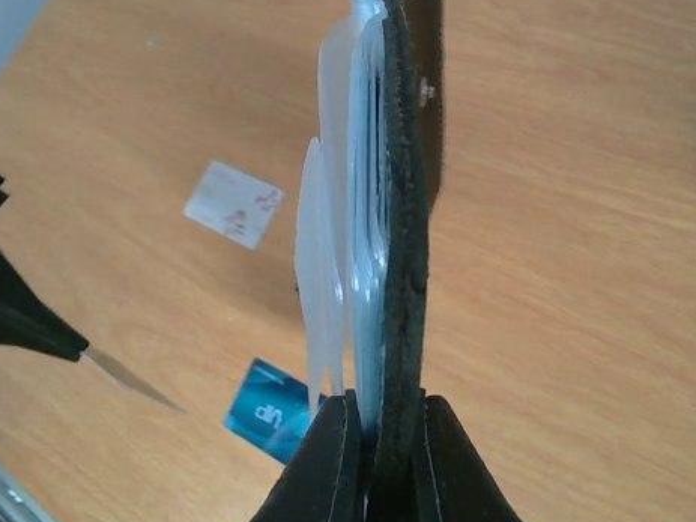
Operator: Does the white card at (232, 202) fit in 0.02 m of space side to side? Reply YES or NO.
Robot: NO
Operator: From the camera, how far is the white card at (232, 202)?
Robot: 495 mm
